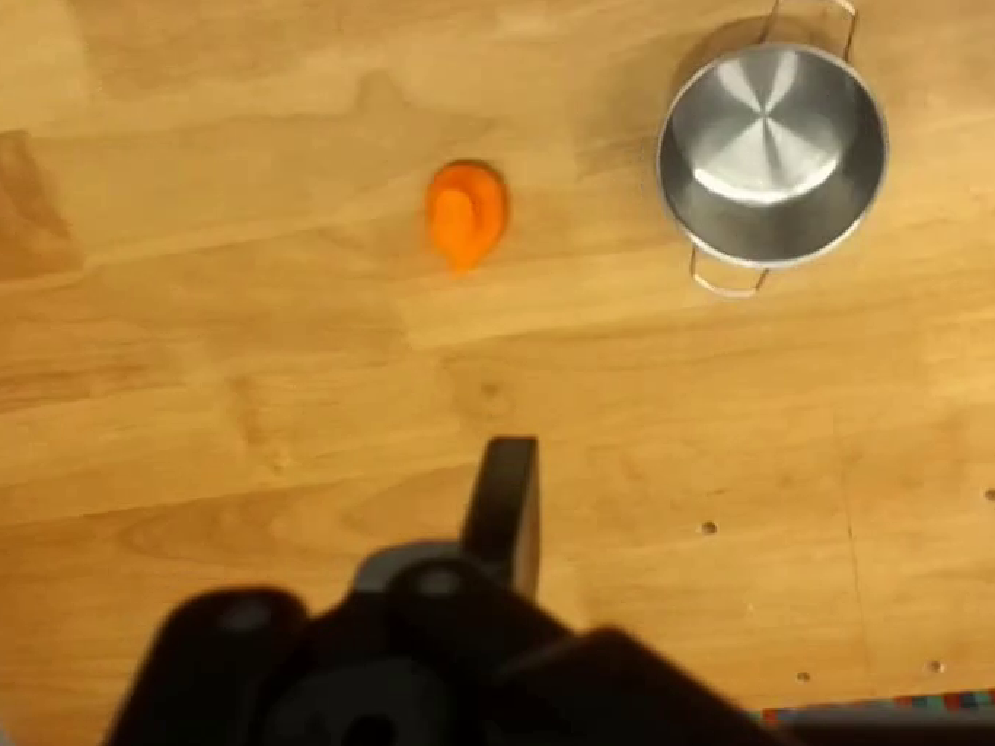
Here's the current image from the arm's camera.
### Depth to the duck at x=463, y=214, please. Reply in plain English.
Depth: 19.3 inches.

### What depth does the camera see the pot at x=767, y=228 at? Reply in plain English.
Its depth is about 19.3 inches.

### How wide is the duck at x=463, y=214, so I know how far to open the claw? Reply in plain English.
I'd say 1.6 inches.

